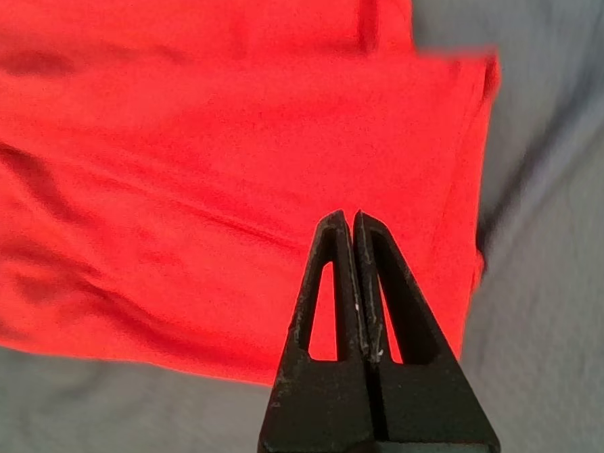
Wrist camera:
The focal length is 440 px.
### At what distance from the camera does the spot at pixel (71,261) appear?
About 10 inches

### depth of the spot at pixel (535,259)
About 9 inches

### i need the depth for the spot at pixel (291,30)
About 8 inches

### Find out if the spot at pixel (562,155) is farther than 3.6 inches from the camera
Yes

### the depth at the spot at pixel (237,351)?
About 9 inches

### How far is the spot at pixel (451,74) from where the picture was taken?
About 8 inches

